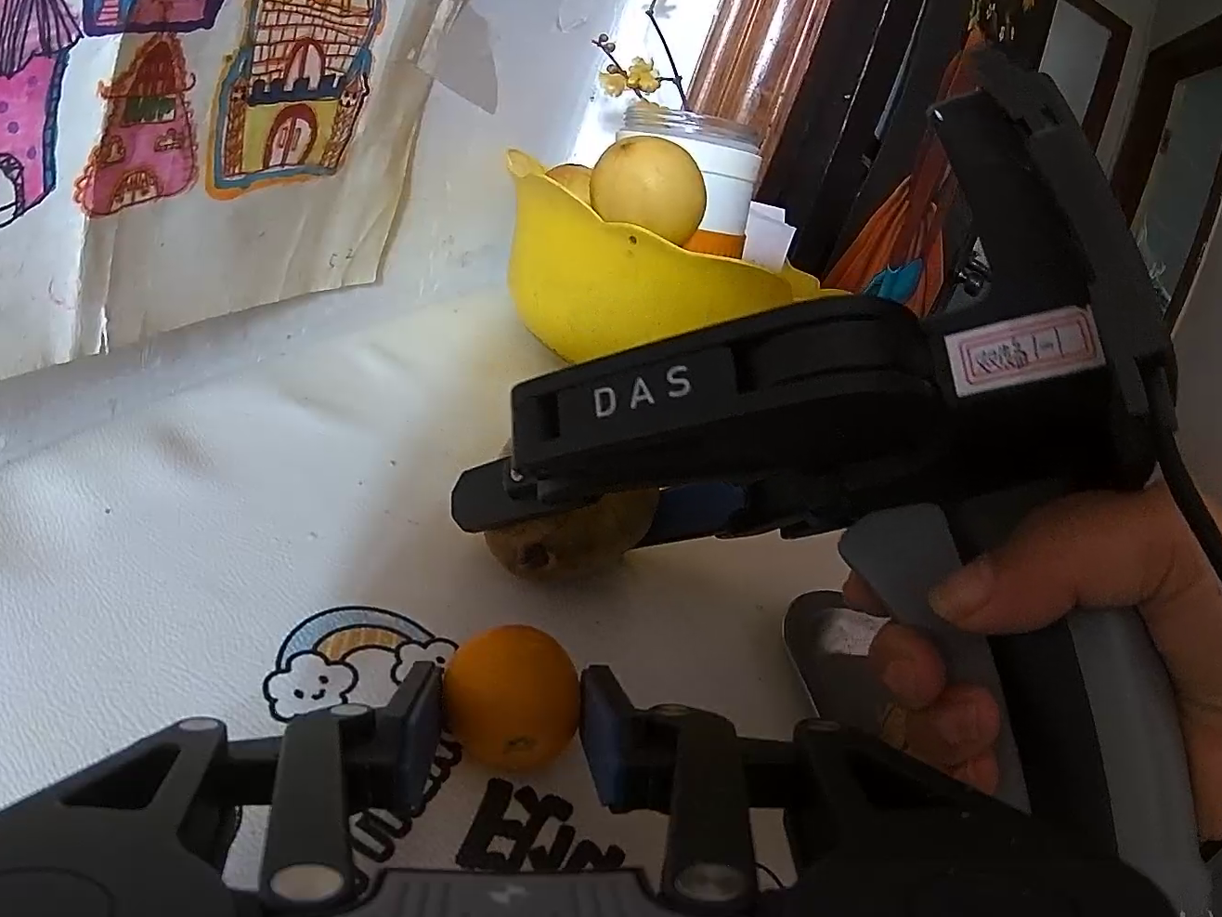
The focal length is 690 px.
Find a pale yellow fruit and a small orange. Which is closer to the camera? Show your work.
Pale yellow fruit: pixel (649, 184), depth ≈ 27.9 cm
Small orange: pixel (510, 687), depth ≈ 14.3 cm
Depths: 14.3 < 27.9
Answer: small orange
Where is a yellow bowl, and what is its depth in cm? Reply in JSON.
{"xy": [597, 289], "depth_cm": 32.9}
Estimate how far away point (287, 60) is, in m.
0.197
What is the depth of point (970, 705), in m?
0.123
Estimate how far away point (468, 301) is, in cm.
42.0
